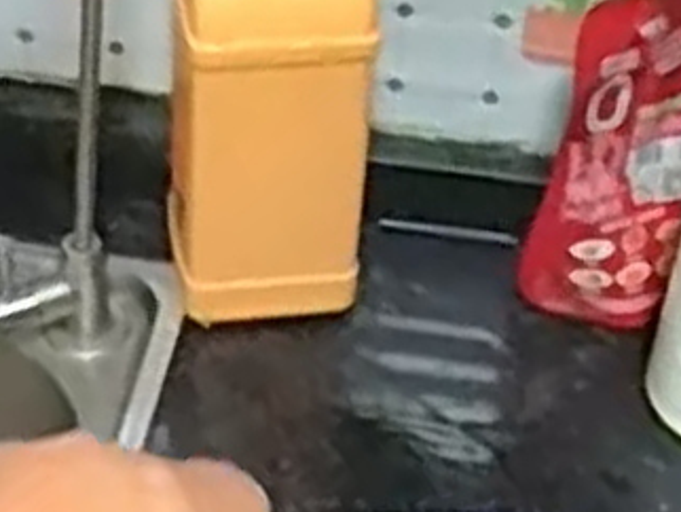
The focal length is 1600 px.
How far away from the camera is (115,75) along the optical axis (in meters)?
0.843

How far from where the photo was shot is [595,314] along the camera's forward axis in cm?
81.4

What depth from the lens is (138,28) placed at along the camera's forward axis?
831mm

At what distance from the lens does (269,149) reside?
74.0cm

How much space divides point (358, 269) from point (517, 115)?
121 mm

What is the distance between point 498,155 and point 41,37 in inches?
9.87

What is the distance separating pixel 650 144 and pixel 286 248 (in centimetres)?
18.3

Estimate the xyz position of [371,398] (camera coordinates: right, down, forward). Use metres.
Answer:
(0.015, 0.069, 0.783)

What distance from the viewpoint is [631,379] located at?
2.621ft

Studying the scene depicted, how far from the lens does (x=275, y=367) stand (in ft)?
2.590

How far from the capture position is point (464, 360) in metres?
0.812

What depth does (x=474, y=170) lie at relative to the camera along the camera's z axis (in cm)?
85.6

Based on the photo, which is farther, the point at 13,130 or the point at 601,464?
the point at 13,130

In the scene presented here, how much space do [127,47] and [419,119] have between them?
159 mm

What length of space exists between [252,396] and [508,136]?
0.195 meters

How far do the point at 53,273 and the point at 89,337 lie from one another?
39mm

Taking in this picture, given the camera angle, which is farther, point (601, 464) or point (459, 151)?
point (459, 151)

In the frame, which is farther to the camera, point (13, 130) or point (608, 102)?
point (13, 130)

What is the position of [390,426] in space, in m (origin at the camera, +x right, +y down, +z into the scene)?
(0.024, 0.082, 0.777)

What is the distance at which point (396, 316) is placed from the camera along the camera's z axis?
0.820 metres

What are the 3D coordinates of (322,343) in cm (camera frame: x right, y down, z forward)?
(-0.9, 4.4, 80.1)
